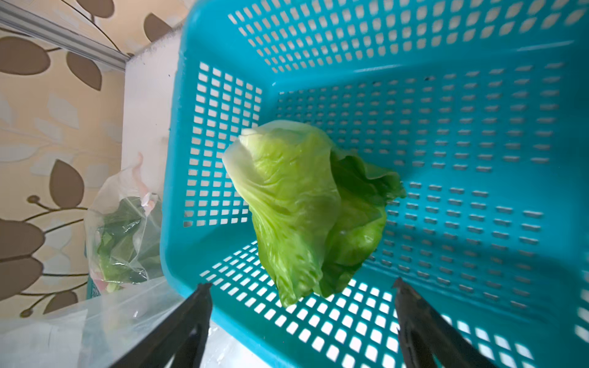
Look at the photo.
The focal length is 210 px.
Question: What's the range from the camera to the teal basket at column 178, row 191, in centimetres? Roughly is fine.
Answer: About 22 centimetres.

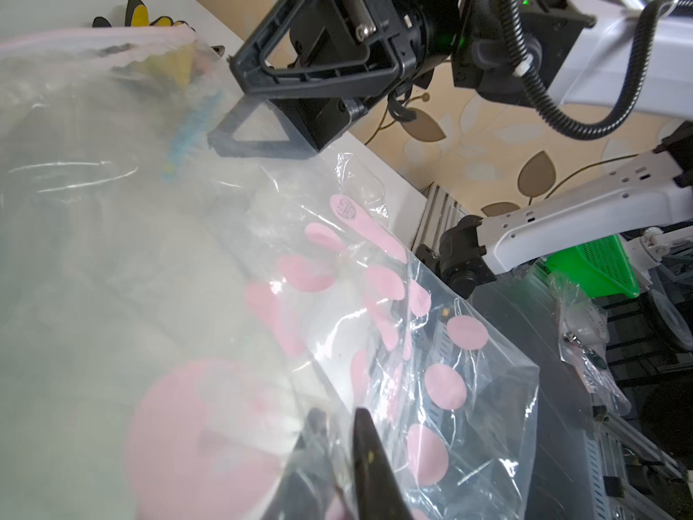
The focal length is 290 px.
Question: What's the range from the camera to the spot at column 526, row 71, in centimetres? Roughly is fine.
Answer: About 20 centimetres.

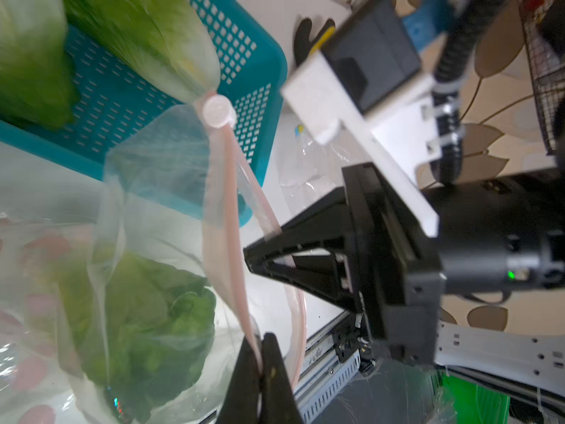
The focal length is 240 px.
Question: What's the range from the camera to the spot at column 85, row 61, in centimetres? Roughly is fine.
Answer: About 27 centimetres.

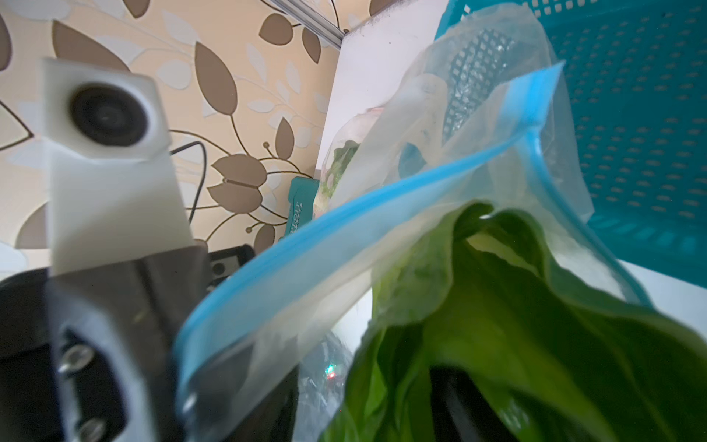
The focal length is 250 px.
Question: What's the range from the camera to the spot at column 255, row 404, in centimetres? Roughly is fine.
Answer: About 7 centimetres.

